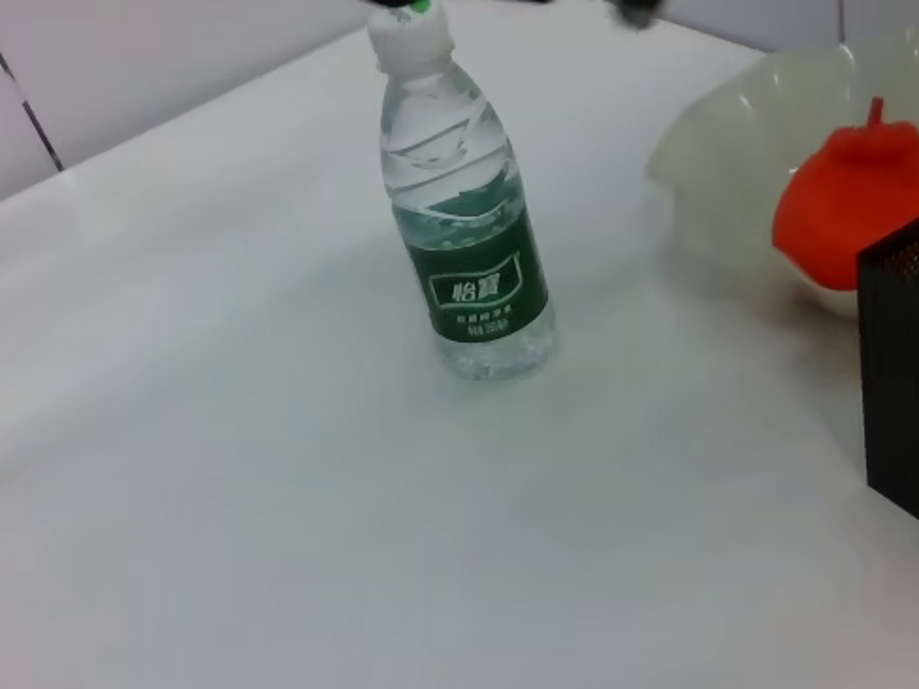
Operator: how big is the bottle at (451, 174) lengthwise
In cm, please. No need to be exact.
Robot: 18
Operator: Before I do anything, I need to know how wide the bottle at (451, 174) is. In cm, please. No need to be exact.
Robot: 6
Operator: What distance is the bottle at (451, 174) from the camera at in cm? No need to be exact.
Robot: 49
